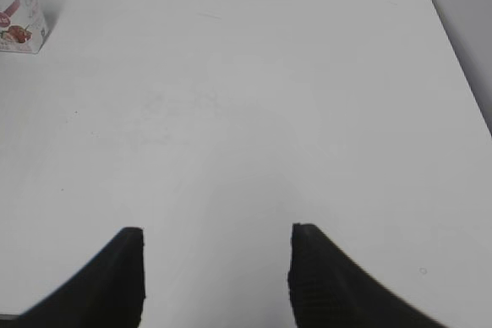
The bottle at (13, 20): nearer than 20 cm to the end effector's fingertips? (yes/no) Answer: no
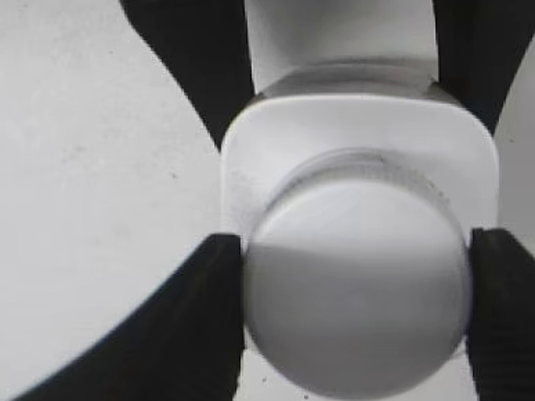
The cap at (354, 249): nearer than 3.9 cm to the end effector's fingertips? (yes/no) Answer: yes
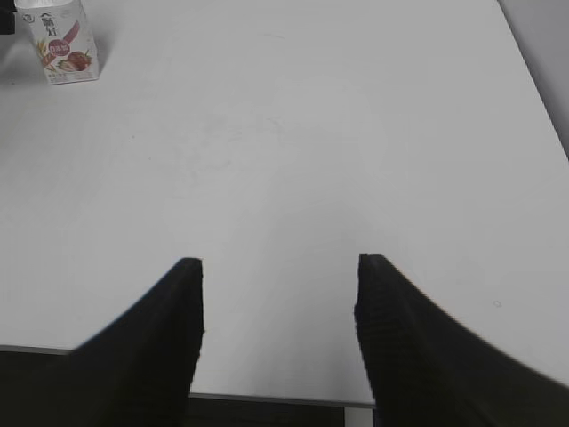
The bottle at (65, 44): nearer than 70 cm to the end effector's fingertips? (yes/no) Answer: yes
